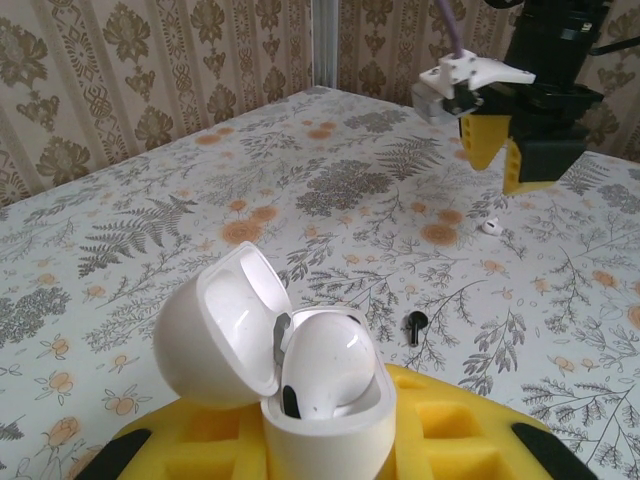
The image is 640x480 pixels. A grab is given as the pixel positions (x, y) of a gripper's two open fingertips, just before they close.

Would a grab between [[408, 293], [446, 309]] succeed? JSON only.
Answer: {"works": false, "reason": "misses"}

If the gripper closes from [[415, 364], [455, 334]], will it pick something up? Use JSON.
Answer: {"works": false, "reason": "misses"}

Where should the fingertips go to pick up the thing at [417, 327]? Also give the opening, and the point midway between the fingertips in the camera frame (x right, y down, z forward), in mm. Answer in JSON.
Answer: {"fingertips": [[393, 322], [435, 338]], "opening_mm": 37, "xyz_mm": [76, 75, 325]}

